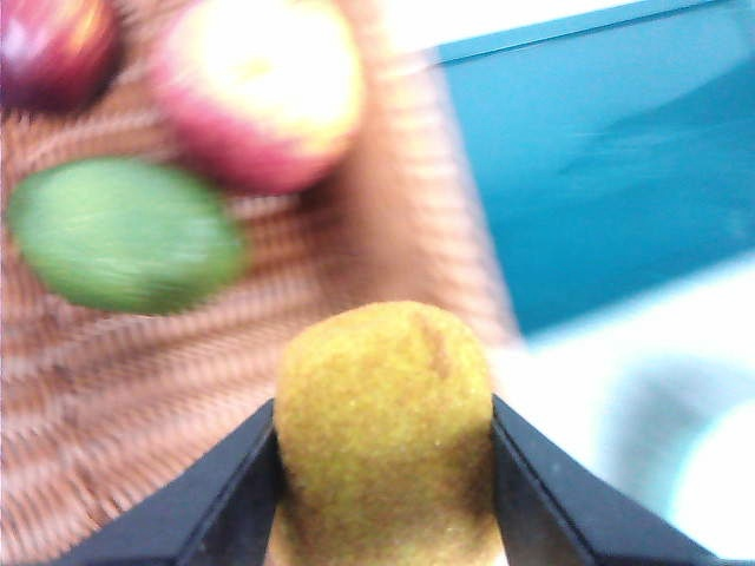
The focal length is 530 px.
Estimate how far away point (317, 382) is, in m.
0.102
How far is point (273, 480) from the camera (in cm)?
10.4
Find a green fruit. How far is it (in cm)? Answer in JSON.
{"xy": [124, 236], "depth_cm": 18.5}
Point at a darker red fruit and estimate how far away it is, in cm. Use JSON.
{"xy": [53, 48], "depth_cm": 18.8}
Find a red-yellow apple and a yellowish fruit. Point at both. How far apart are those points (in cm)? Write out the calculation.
Red-yellow apple: pixel (261, 83), depth ≈ 18.0 cm
Yellowish fruit: pixel (383, 426), depth ≈ 9.7 cm
Offset across the image ≈ 10.2 cm
Depth offset = 18.0 - 9.7 = 8.3 cm
Straight-line distance = sqrt(offset across the image^2 + depth offset^2) = sqrt(10.2^2 + 8.3^2) = 13.2 cm
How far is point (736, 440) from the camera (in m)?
0.272
